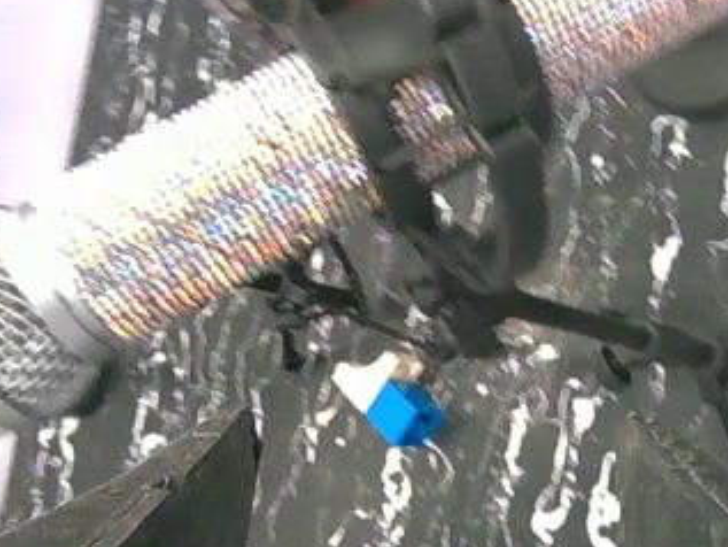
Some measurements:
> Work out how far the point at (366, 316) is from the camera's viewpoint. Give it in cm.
69 centimetres.
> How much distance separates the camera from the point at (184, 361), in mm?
842 millimetres.
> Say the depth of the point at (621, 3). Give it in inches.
8 inches.
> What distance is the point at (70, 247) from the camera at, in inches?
7 inches.
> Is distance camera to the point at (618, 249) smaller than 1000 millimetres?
Yes.
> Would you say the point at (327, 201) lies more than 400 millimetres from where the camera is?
No.
